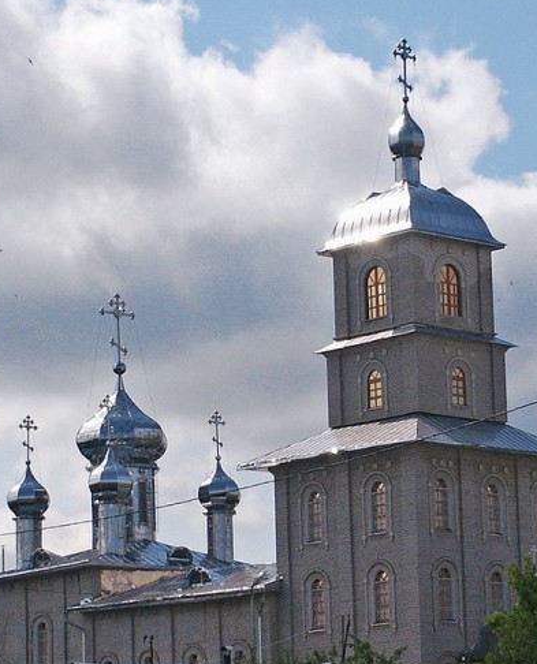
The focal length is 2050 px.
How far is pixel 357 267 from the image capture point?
62478 mm

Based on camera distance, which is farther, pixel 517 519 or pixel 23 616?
pixel 23 616

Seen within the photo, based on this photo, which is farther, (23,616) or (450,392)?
(23,616)

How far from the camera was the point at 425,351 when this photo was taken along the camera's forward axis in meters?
60.5

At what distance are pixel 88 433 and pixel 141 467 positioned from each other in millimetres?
2527

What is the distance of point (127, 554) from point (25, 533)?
6805mm

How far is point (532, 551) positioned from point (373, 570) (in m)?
5.03

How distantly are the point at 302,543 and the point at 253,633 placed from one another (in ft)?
11.5

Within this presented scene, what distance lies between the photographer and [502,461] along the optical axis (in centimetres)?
6080

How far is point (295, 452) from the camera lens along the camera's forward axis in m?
61.7

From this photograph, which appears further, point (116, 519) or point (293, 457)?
point (116, 519)

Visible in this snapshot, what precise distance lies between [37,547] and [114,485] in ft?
20.9

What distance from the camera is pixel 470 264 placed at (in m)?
62.4

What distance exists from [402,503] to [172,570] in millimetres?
16750

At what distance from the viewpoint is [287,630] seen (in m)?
61.6

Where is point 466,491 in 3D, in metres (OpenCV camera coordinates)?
(5.79, 4.65, 59.76)

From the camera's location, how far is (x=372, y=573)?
2338 inches

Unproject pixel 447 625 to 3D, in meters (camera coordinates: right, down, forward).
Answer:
(5.11, 8.36, 58.21)

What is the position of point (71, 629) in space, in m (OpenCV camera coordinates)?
(-6.89, 10.41, 71.37)

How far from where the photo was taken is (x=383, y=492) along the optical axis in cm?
5962

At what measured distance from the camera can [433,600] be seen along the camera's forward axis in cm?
5821
